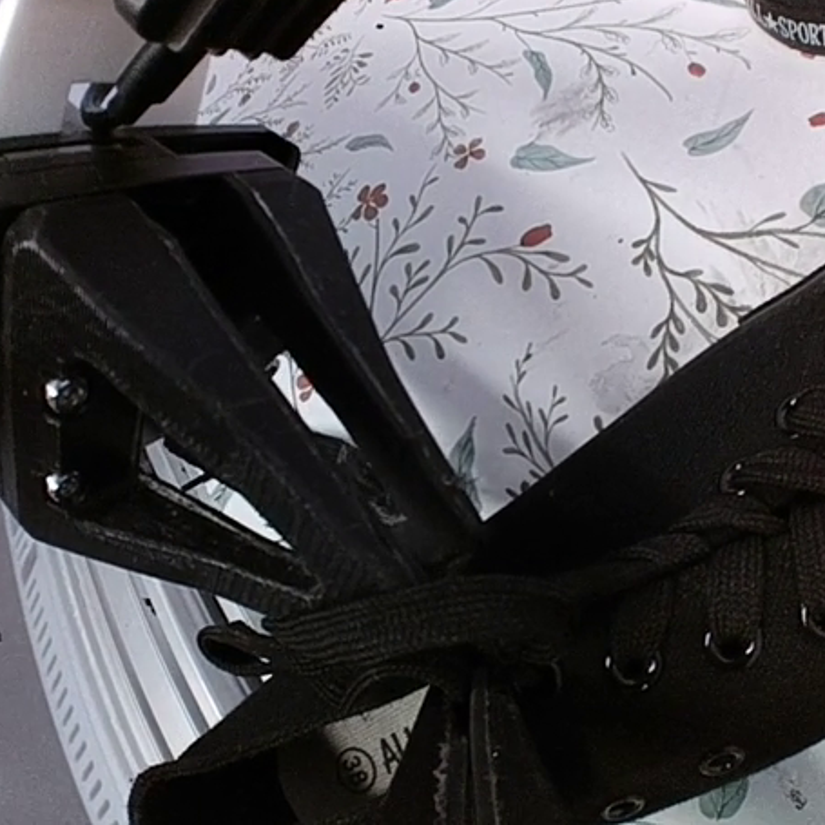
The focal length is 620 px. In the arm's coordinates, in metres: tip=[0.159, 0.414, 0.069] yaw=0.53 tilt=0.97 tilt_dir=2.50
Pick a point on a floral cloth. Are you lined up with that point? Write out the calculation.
Floral cloth: pixel (573, 164)
Spot straight below the gripper: (587, 680)
Offset right in the image ≈ 0.012 m (measured parallel to the ground, though from here the point appears left of the landing spot)
Offset up in the image ≈ 0.159 m
Image right, in the arm's axes = (cos(yaw), sin(yaw)) = (cos(0.53), sin(0.53)) = (0.863, 0.506)
Image up, in the arm's axes = (-sin(yaw), cos(yaw)) = (-0.506, 0.863)
Move = offset right * image right + offset up * image up = 0.012 * (0.863, 0.506) + 0.159 * (-0.506, 0.863) = (-0.070, 0.143) m
Goal = tip + move = (0.159, 0.414) + (-0.070, 0.143) = (0.089, 0.557) m
Length of the move = sqrt((-0.070)^2 + 0.143^2) = 0.159 m
Lined up (within 0.02 m)? 0.159 >= 0.02, so no
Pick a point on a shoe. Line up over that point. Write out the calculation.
Shoe: pixel (798, 530)
Spot straight below the gripper: (587, 680)
Offset right in the image ≈ 0.054 m
Offset up in the image ≈ 0.023 m
Image right, in the arm's axes = (cos(yaw), sin(yaw)) = (cos(0.53), sin(0.53)) = (0.863, 0.506)
Image up, in the arm's axes = (-sin(yaw), cos(yaw)) = (-0.506, 0.863)
Move = offset right * image right + offset up * image up = 0.054 * (0.863, 0.506) + 0.023 * (-0.506, 0.863) = (0.035, 0.047) m
Goal = tip + move = (0.159, 0.414) + (0.035, 0.047) = (0.194, 0.461) m
Length of the move = sqrt(0.035^2 + 0.047^2) = 0.059 m
Lined up already (within 0.02 m)? 0.059 >= 0.02, so no
